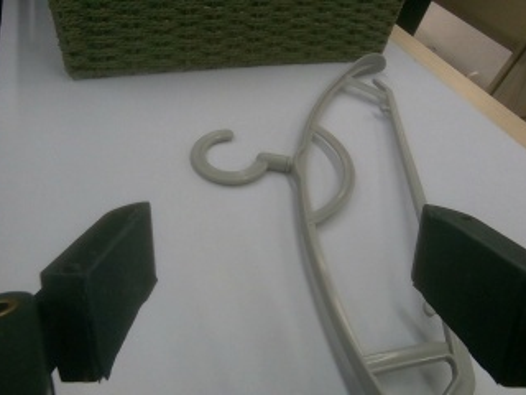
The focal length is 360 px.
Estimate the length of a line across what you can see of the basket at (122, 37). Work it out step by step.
Actual size ≈ 36.3 cm
Edges: (59, 39), (385, 39)
Size in pixels = 385 - 59 = 326 px
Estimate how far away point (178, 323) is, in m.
0.202
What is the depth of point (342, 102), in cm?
38.5
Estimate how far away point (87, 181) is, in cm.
26.2
